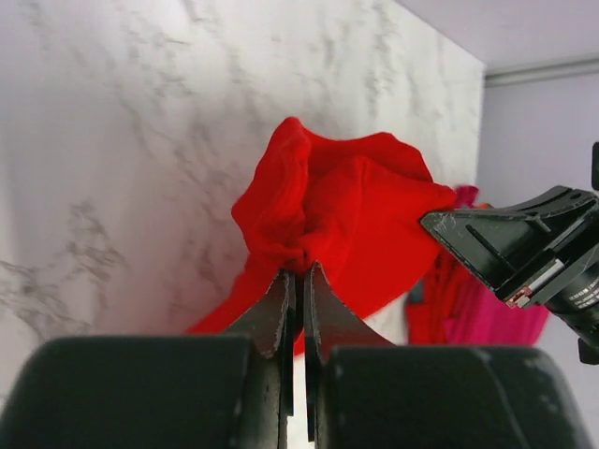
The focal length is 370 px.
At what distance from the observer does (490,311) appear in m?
0.473

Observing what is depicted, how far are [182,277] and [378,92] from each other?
1.001ft

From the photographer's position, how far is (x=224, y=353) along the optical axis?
33mm

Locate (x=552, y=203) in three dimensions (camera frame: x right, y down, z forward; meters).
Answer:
(0.201, -0.018, 0.294)

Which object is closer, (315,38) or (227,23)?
(227,23)

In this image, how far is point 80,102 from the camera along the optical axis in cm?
20.7

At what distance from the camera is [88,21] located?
0.205m

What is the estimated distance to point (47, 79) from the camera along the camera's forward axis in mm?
194

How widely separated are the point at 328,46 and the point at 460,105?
1.130ft

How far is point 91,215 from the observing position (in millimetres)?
218

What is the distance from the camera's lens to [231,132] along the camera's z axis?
0.284 meters

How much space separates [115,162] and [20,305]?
0.095 metres

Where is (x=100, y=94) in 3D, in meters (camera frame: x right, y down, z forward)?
(-0.120, -0.078, 0.214)

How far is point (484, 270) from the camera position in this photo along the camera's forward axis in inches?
11.09

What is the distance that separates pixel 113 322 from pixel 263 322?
0.625 feet

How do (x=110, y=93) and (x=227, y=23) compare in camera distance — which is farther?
(x=227, y=23)

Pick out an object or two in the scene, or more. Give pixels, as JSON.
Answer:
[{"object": "red t-shirt", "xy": [356, 210]}]

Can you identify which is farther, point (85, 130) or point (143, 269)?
point (143, 269)
